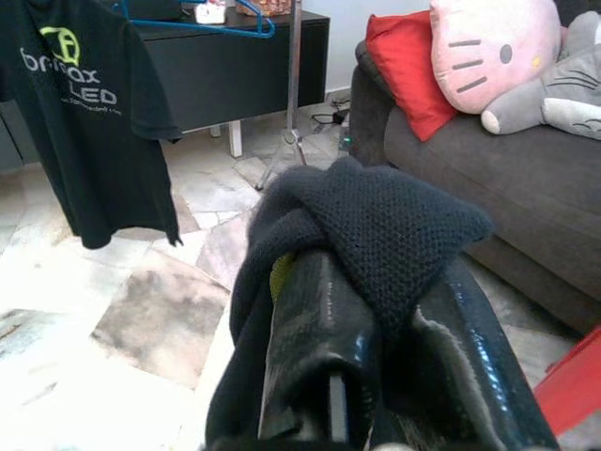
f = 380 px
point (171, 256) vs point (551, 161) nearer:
point (551, 161)
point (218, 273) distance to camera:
110.6 cm
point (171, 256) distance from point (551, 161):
105.1 cm
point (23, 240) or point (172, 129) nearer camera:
point (172, 129)
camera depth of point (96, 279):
107.8 cm
